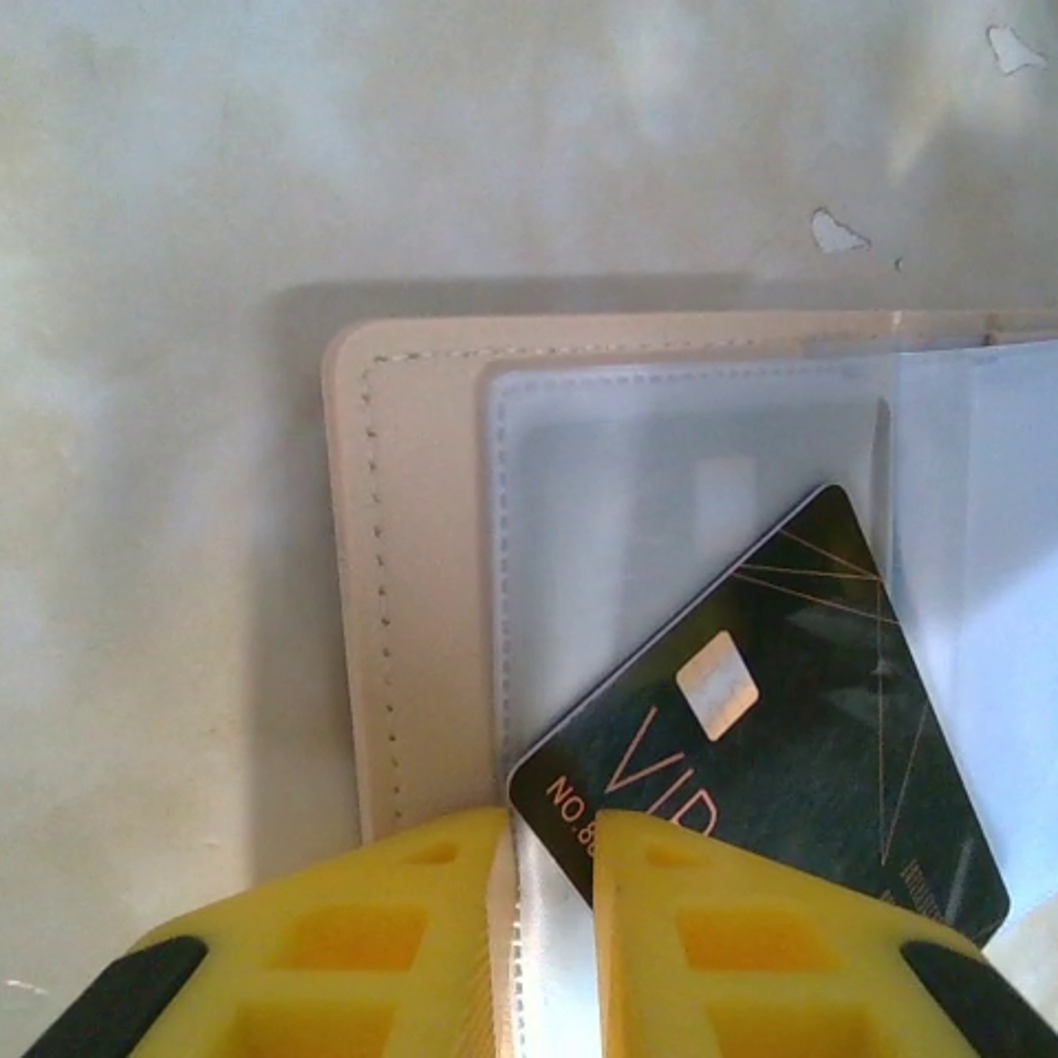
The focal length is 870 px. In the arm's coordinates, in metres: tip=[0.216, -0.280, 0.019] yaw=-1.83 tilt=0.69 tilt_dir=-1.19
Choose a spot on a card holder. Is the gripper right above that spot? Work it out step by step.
Card holder: pixel (415, 574)
Spot straight below the gripper: (550, 852)
Gap right in the image ≈ -0.014 m
Gap up in the image ≈ 0.030 m
Image right, in the arm's axes = (cos(yaw), sin(yaw)) = (cos(-1.83), sin(-1.83)) = (-0.256, -0.967)
Image up, in the arm's axes = (-sin(yaw), cos(yaw)) = (0.967, -0.256)
Move = gap right * image right + gap up * image up = -0.014 * (-0.256, -0.967) + 0.030 * (0.967, -0.256) = (0.033, 0.006) m
Target = tip + move = (0.216, -0.280) + (0.033, 0.006) = (0.249, -0.274) m
Distance to move = sqrt(0.033^2 + 0.006^2) = 0.034 m
Lined up (within 0.02 m)? 0.034 >= 0.02, so no
